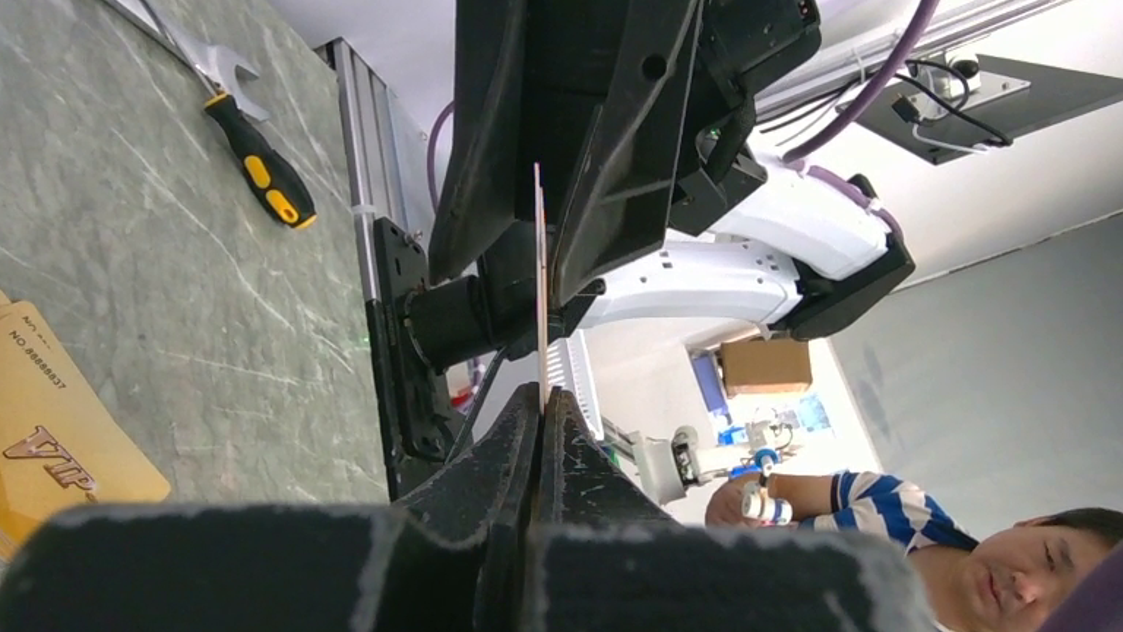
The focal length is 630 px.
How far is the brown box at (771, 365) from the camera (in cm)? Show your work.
Actual size: about 33.9 cm
Endpoints: (723, 369), (809, 363)
Size in pixels = sqrt((809 - 723)^2 + (369 - 363)^2) = 86 px
Depth = focal length * actual size / size in pixels = 630 * 33.9 / 86 = 248.3 cm
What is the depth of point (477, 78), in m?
0.198
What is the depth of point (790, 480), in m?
1.327
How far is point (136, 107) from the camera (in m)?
0.309
